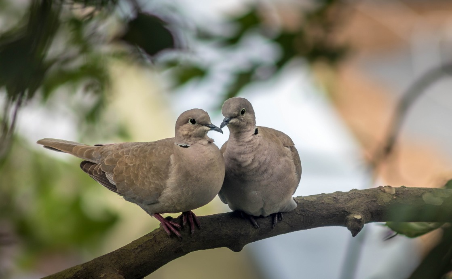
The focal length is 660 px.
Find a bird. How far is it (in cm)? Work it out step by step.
Position in the image: (157, 169)
Edges: (37, 142), (224, 173)
Size in pixels = √((224 − 37)² + (173 − 142)²) = 190 px
True size ≈ 30.6 cm
Depth = focal length × true size / size in pixels = 660 × 30.6 / 190 = 106.3 cm
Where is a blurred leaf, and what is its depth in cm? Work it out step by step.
Position in the image: (413, 228)
Edges: (386, 225), (443, 224)
Size in pixels = √((443 − 386)² + (225 − 224)²) = 57 px
True size ≈ 6.7 cm
Depth = focal length × true size / size in pixels = 660 × 6.7 / 57 = 77.6 cm
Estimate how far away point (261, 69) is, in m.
0.888
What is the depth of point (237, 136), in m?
1.081
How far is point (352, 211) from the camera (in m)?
1.141
